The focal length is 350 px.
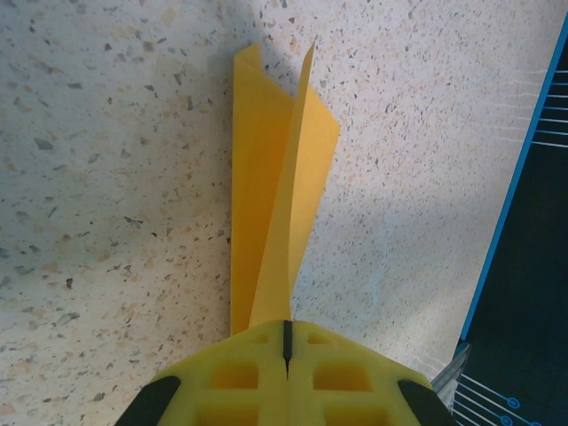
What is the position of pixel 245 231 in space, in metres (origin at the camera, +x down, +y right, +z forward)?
(0.008, -0.016, 0.148)

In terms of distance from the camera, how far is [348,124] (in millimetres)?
183

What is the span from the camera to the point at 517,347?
574mm

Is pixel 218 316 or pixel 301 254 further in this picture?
pixel 301 254

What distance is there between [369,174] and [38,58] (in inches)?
6.74

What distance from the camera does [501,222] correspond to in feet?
1.883

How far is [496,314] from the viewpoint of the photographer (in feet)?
1.947

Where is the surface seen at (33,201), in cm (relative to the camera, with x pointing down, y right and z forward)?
(-0.3, -6.8, 9.3)

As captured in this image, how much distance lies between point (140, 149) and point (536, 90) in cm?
53.4

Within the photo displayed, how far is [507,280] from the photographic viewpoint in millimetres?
582

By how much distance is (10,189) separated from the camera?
0.290 feet

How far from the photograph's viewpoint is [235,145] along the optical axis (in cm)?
13.3

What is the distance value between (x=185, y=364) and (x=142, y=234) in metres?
0.063

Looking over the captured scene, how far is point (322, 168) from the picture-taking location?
0.175 metres

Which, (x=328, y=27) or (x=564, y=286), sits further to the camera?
(x=564, y=286)

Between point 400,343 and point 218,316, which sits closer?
point 218,316

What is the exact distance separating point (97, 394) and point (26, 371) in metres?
0.028

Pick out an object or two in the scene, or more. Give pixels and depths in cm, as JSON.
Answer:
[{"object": "speckled table", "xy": [107, 177], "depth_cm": 10.5}]
